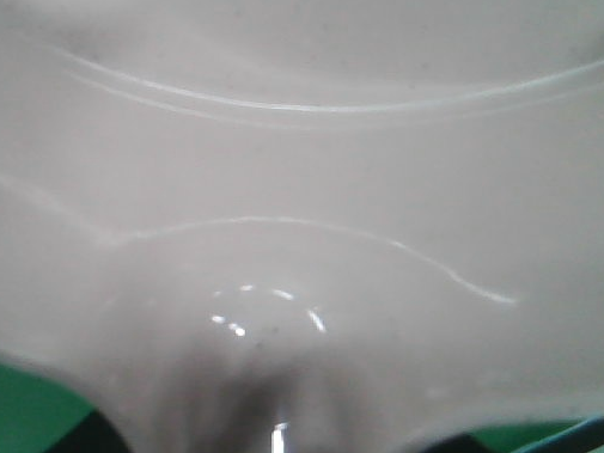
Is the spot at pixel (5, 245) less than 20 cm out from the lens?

Yes.

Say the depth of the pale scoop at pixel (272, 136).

Close to 12.4 cm.

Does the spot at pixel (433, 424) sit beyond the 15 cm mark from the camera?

No.

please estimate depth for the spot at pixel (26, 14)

That's 11.3 cm.

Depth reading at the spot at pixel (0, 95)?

Depth: 11.5 cm.

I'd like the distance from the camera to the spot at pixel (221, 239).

11.8 cm, roughly.

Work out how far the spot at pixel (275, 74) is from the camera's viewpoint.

It's 12.0 cm away.

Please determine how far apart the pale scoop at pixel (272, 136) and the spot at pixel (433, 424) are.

I get 6.3 cm.

